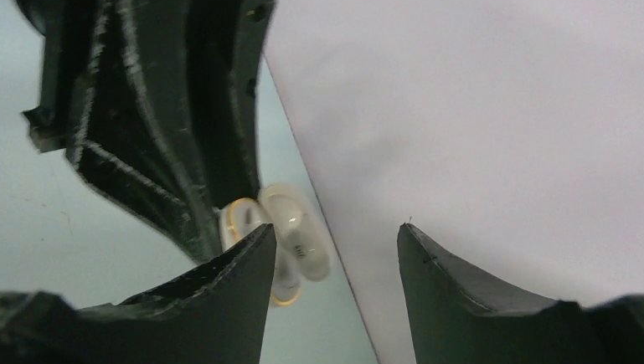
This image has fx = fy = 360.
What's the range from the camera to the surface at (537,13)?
17.2 inches
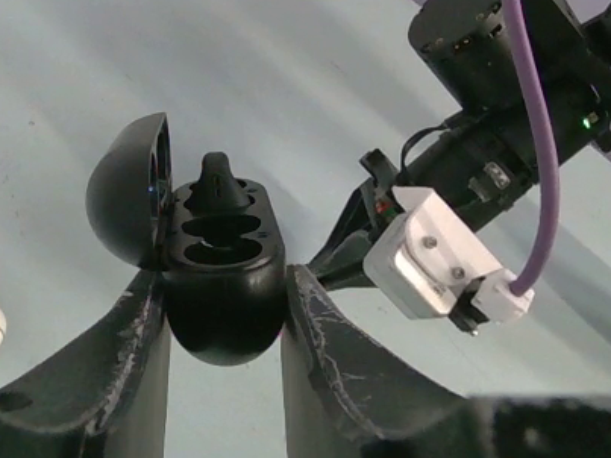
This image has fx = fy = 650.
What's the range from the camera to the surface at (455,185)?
14.9 inches
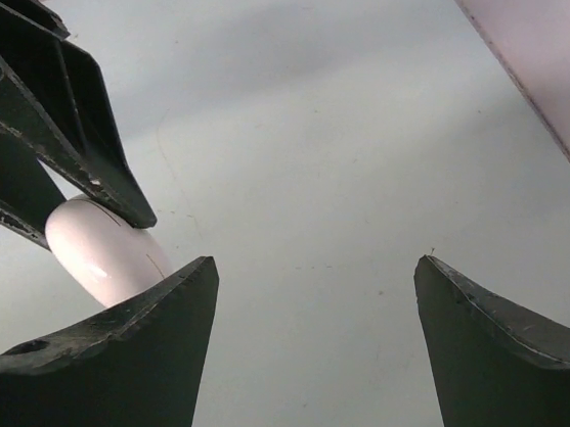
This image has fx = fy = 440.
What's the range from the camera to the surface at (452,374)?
4.2 inches
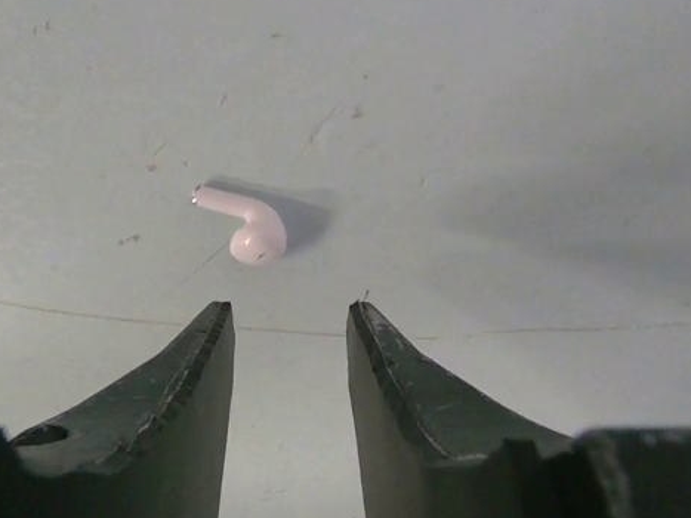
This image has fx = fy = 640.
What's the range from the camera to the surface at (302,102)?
7.0 inches
